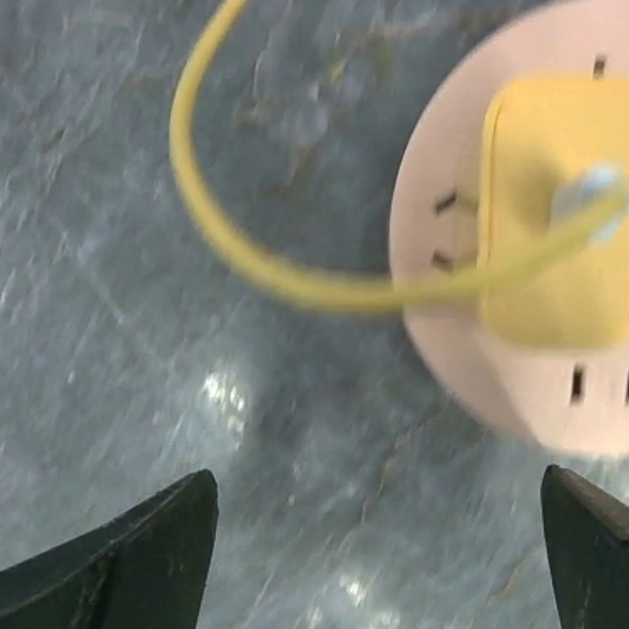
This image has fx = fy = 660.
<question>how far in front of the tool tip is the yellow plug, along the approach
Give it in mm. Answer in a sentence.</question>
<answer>The gripper's remaining advance to be level with the yellow plug is 13 mm.</answer>
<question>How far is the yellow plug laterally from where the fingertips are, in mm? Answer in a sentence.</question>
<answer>The arm's lateral step to align the jaws with the yellow plug is 27 mm to the right.</answer>
